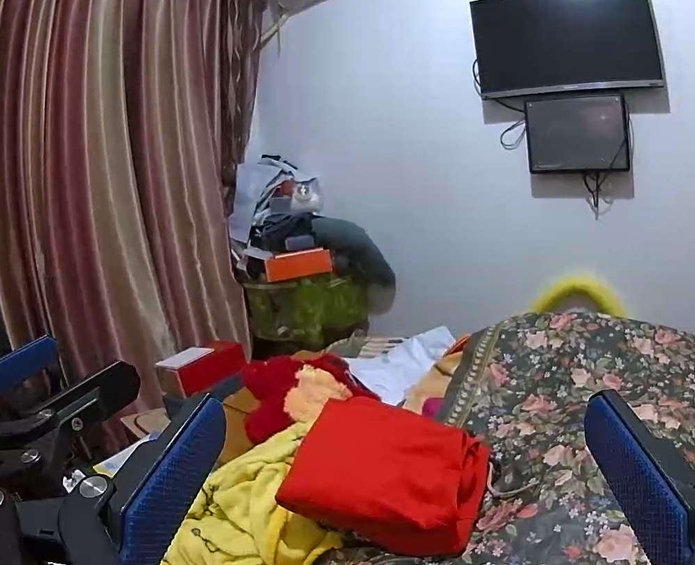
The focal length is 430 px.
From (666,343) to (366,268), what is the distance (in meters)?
1.416

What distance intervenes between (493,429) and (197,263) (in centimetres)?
162.4

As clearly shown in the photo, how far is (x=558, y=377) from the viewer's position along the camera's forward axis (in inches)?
30.03

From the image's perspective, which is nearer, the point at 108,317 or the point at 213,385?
the point at 213,385

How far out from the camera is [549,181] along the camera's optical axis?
5.024 feet

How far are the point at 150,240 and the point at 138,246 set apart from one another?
0.319 ft

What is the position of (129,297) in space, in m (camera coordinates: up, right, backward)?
(-0.070, -0.963, -1.696)

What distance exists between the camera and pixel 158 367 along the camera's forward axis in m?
1.277

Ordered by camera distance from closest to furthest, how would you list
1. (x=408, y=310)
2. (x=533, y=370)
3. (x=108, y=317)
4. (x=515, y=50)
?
(x=533, y=370)
(x=515, y=50)
(x=108, y=317)
(x=408, y=310)

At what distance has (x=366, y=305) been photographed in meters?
2.179

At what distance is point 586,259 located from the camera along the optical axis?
1511 millimetres

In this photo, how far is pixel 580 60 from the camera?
125.5 cm

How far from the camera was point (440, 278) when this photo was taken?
1.949 meters

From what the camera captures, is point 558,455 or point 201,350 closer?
point 558,455

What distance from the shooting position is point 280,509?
57.4 centimetres

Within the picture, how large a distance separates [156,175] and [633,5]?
2.160 metres

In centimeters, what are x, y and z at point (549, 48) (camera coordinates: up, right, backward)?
(89.8, 74.9, -131.4)

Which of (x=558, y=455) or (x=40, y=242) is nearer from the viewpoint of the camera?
(x=558, y=455)

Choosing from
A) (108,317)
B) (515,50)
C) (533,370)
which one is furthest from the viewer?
(108,317)

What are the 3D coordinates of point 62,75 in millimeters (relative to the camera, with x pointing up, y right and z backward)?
(871, -1291, -1397)

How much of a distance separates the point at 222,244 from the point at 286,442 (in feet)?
4.956

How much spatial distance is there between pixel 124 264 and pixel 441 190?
4.749ft

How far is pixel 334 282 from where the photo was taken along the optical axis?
1963mm
